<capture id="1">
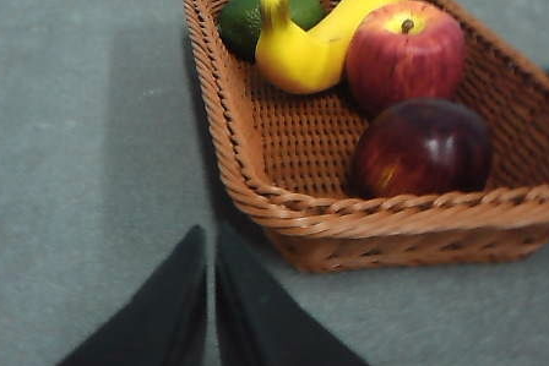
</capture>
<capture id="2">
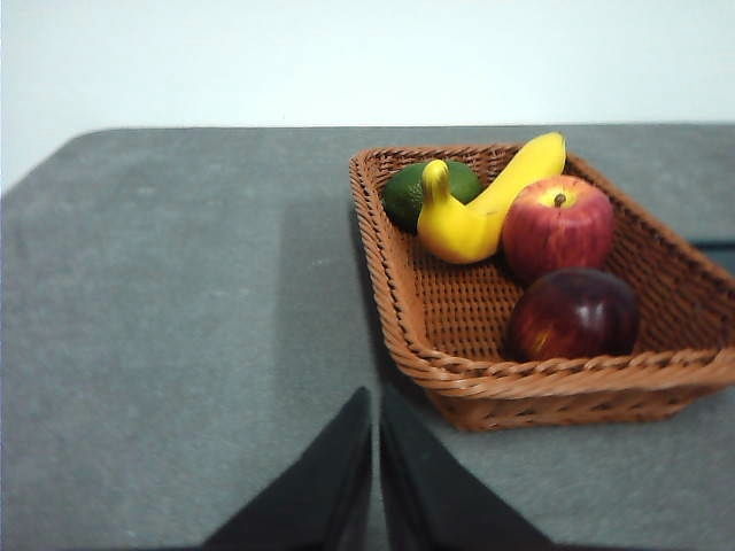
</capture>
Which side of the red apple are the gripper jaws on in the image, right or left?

Left.

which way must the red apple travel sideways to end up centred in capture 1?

Left.

